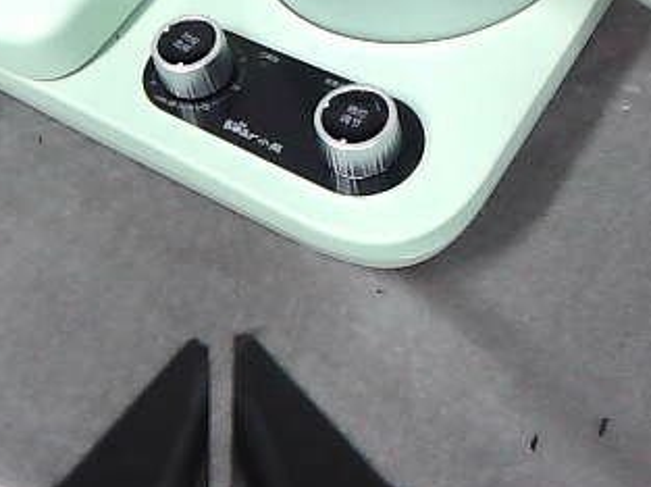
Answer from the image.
[request] Please report the distance between the lens and the spot at column 548, row 346.
[reply] 39.2 cm
[request] The spot at column 385, row 42 is how far from the camera?
[reply] 40.6 cm
[request] Is it more than 20 cm from the camera to the spot at column 493, row 7?
[reply] yes
[request] The spot at column 439, row 42 is how far from the camera?
[reply] 40.3 cm
